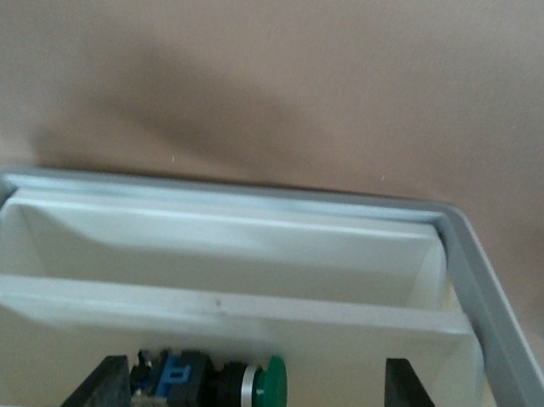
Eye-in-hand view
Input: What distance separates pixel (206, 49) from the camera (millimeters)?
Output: 222 mm
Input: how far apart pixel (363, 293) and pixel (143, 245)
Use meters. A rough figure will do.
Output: 0.14 m
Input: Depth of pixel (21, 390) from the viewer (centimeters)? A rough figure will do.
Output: 24 cm
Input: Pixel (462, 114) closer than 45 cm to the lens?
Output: yep
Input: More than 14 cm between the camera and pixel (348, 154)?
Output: yep
